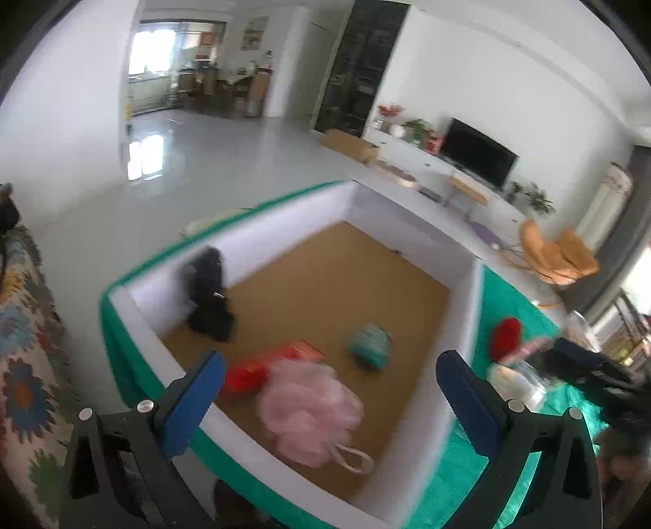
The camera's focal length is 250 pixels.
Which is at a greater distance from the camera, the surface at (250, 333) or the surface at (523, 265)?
the surface at (523, 265)
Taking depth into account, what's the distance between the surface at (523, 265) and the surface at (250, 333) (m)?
about 2.49m
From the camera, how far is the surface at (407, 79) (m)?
about 2.15m
